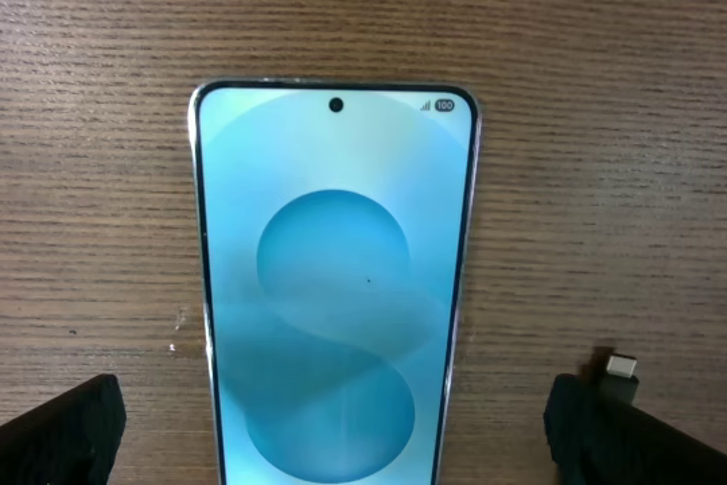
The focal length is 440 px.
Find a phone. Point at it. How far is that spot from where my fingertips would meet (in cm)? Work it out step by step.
Where the fingertips would meet: pixel (334, 398), depth ≈ 9.5 cm
Phone: pixel (335, 160), depth ≈ 11.0 cm
Ahead = object depth - fingertip depth = 11.0 - 9.5 = 1.5 cm
Right of the fingertips ≈ 0.0 cm
Down from the fingertips ≈ -5.4 cm
Straight-line distance = √(ahead² + right² + down²) = √(1.5² + 0.0² + (-5.4)²) = 5.6 cm
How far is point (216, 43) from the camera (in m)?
0.108
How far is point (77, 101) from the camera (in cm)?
11.0
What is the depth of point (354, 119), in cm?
10.7
